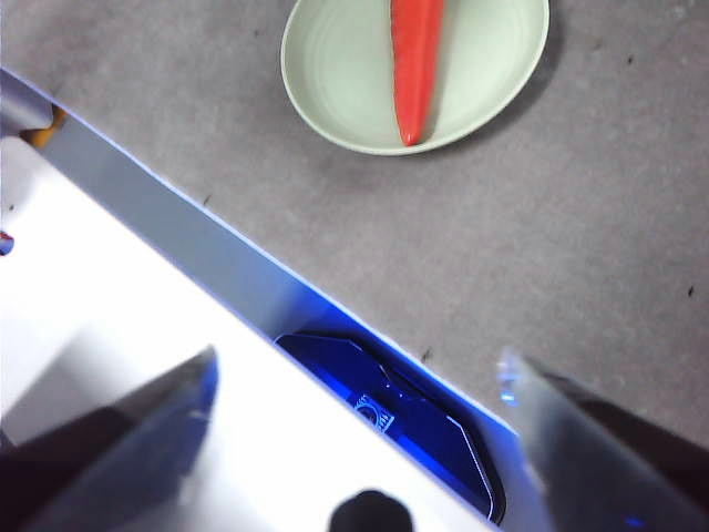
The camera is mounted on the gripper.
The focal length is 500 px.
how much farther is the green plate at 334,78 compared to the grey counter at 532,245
About 7.5 centimetres.
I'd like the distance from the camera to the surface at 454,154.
About 36.2 centimetres.
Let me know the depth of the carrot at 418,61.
About 36.7 centimetres.
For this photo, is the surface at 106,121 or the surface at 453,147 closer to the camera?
The surface at 453,147.
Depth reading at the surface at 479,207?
About 34.7 centimetres.
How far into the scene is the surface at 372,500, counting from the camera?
About 18.6 centimetres.
